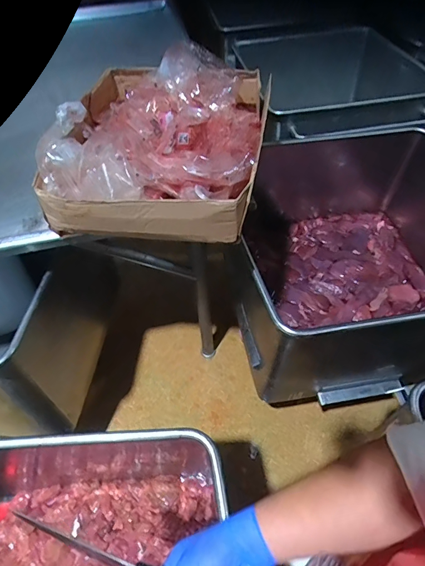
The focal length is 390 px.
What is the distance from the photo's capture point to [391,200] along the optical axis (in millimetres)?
1328

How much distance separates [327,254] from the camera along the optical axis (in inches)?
52.38

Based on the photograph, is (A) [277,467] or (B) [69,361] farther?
(A) [277,467]

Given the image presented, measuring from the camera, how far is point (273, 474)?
1250 mm

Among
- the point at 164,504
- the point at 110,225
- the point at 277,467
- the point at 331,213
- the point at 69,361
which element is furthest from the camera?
the point at 331,213

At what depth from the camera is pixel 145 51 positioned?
171.5cm

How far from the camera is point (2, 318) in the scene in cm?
138.6

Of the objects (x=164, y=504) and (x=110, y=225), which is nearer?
(x=110, y=225)

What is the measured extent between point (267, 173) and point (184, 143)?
732mm

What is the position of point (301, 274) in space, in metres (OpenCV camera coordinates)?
(0.296, -0.029, 1.294)

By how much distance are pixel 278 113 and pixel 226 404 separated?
3.237 ft

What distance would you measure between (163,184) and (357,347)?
30.89 inches

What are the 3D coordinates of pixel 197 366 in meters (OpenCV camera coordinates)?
(-0.058, 0.315, 1.482)

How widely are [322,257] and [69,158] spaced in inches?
35.21

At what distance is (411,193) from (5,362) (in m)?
1.204

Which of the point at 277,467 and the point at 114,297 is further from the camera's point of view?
the point at 114,297

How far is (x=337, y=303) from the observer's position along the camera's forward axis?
1.225 m

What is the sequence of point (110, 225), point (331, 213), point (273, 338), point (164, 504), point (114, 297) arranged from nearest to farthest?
1. point (110, 225)
2. point (273, 338)
3. point (164, 504)
4. point (331, 213)
5. point (114, 297)

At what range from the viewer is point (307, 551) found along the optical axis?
389 mm

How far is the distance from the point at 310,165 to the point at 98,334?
991 millimetres

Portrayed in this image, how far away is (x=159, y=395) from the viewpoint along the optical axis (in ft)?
4.560

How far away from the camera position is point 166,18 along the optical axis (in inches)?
61.78

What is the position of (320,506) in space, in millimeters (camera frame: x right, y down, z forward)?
(107, 223, 390)
